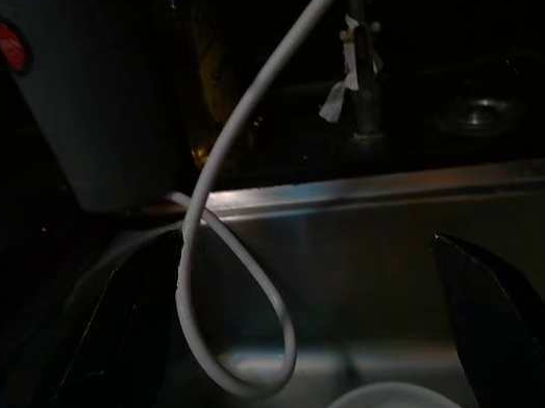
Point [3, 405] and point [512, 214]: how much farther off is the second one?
about 76 millimetres
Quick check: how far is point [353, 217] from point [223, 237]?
about 123 millimetres
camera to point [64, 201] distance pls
about 435 millimetres
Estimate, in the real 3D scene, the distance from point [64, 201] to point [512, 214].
about 425 millimetres
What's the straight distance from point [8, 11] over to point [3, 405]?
about 272 millimetres
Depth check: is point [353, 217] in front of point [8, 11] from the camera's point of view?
nope
